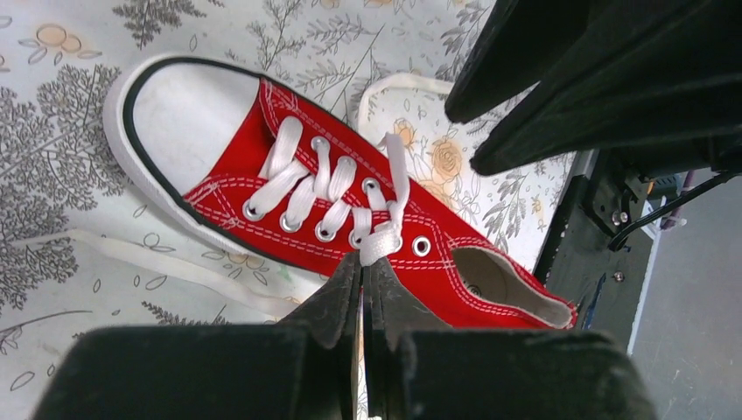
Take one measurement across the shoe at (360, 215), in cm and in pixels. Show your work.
Actual size ≈ 24.5 cm
Edges: (106, 100), (575, 313)
Size in the image = √((575 − 106)² + (313 − 100)²) = 515 px
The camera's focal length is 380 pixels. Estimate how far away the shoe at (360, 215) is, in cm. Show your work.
Depth = focal length × actual size ÷ size in the image = 380 × 24.5 ÷ 515 = 18.1 cm
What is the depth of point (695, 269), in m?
0.418
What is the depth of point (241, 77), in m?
0.173
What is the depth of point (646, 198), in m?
0.391
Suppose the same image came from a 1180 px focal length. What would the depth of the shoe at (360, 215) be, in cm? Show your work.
Depth = focal length × actual size ÷ size in the image = 1180 × 24.5 ÷ 515 = 56.1 cm
